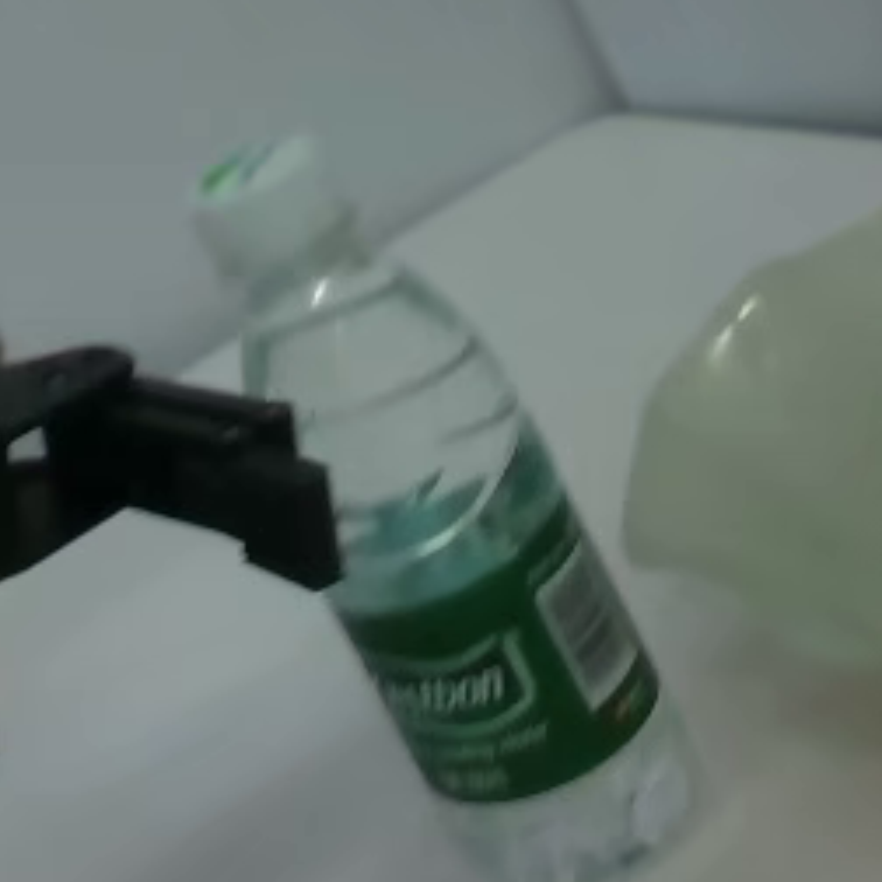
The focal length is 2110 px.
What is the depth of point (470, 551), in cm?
44.4
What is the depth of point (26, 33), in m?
0.87
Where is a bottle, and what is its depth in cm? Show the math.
Location: (463, 589)
Edges: (249, 156), (617, 876)
Size in pixels = sqrt((617 - 249)^2 + (876 - 156)^2) = 809 px
Real size: about 17.8 cm
Distance from the camera = focal length * real size / size in pixels = 2110 * 17.8 / 809 = 46.4 cm
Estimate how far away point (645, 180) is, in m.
0.85
